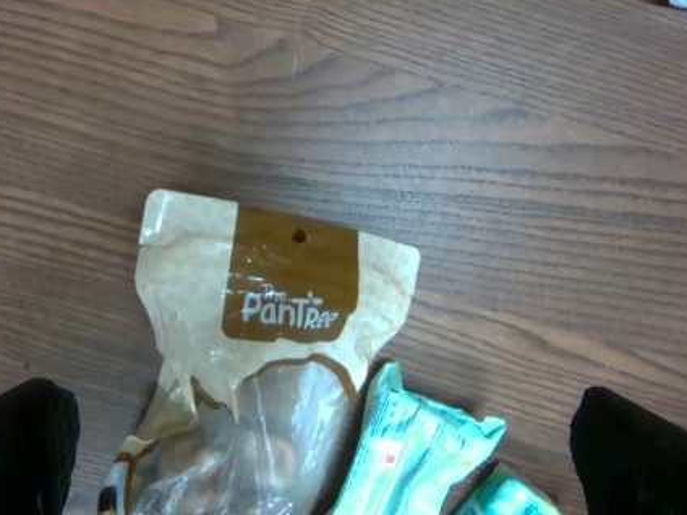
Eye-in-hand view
If this photo were flipped top-to-bottom, which side of the pantree pouch at (x=276, y=290) would the teal wrapper at (x=514, y=491) be on: left or right?

right

Is it false that the teal wrapper at (x=514, y=491) sits right of the photo's centre?

no

